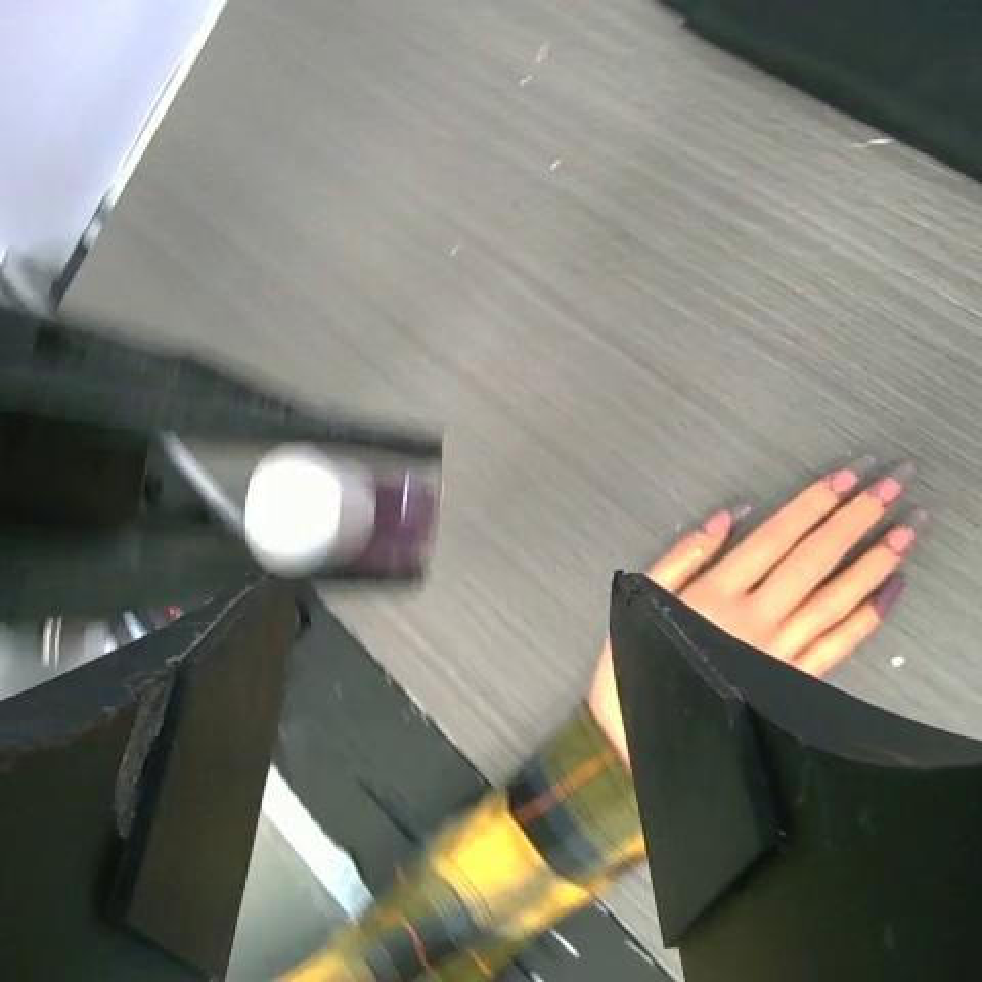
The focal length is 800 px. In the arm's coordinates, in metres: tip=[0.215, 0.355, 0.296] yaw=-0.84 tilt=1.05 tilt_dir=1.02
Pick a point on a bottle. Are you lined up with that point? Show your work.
Bottle: at (397, 514)
Going straight down, the gripper lands at: (703, 580)
Offset right in the picture ≈ -0.014 m
Offset up in the picture ≈ 0.014 m
Picture right, in the arm's axes = (cos(yaw), sin(yaw)) = (cos(-0.84), sin(-0.84)) = (0.667, -0.745)
Picture up, in the arm's axes = (-sin(yaw), cos(yaw)) = (0.745, 0.667)
Move = offset right × picture right + offset up × picture up = -0.014 × (0.667, -0.745) + 0.014 × (0.745, 0.667) = (0.001, 0.020) m
Goal = tip + move = (0.215, 0.355) + (0.001, 0.020) = (0.216, 0.375) m
Length of the move = √(0.001² + 0.020²) = 0.02002 m
Lined up (within 0.02 m)? 0.02002 ≥ 0.02, so no
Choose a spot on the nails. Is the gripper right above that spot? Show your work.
Nails: at (841, 483)
Going straight down, the gripper lands at: (703, 580)
Offset right in the picture ≈ 0.064 m
Offset up in the picture ≈ 0.043 m
Picture right, in the arm's axes = (cos(yaw), sin(yaw)) = (cos(-0.84), sin(-0.84)) = (0.667, -0.745)
Picture up, in the arm's axes = (-sin(yaw), cos(yaw)) = (0.745, 0.667)
Move = offset right × picture right + offset up × picture up = 0.064 × (0.667, -0.745) + 0.043 × (0.745, 0.667) = (0.075, -0.019) m
Goal = tip + move = (0.215, 0.355) + (0.075, -0.019) = (0.290, 0.336) m
Length of the move = √(0.075² + (-0.019)²) = 0.077 m
Lined up (within 0.02 m)? 0.077 ≥ 0.02, so no
